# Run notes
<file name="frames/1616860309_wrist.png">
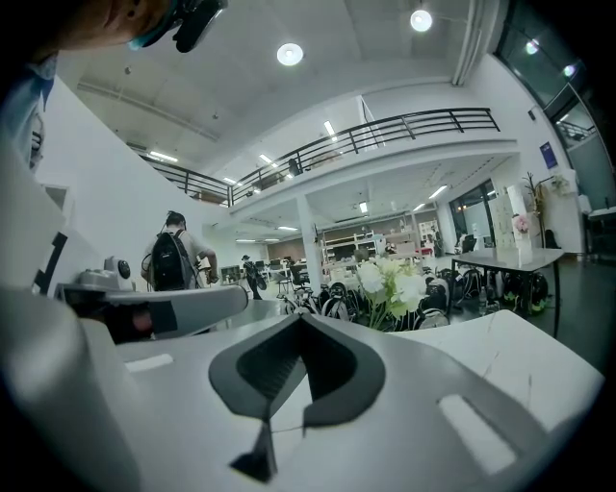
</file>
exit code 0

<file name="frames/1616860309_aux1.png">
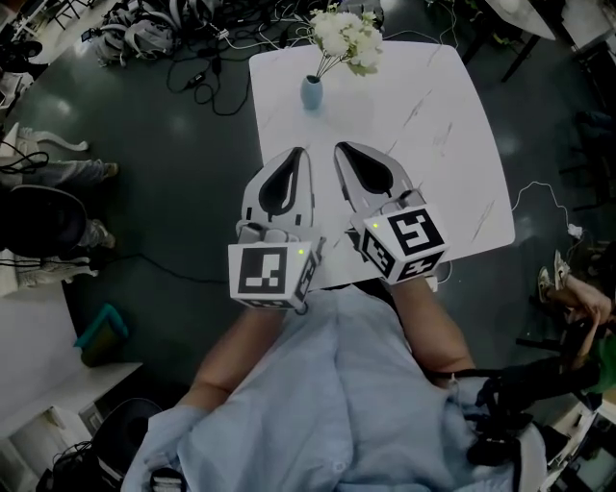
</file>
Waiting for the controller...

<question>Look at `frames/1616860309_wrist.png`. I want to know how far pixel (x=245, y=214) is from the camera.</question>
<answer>Around 3.81 m</answer>
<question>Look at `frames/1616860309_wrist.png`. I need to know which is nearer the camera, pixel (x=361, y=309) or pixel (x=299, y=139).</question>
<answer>Pixel (x=361, y=309)</answer>
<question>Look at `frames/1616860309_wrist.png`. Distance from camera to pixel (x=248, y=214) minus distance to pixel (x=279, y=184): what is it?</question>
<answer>Around 0.56 m</answer>
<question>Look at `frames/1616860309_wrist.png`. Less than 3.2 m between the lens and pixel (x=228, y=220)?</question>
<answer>No</answer>
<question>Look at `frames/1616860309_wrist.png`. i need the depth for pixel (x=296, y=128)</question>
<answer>Around 4.37 m</answer>
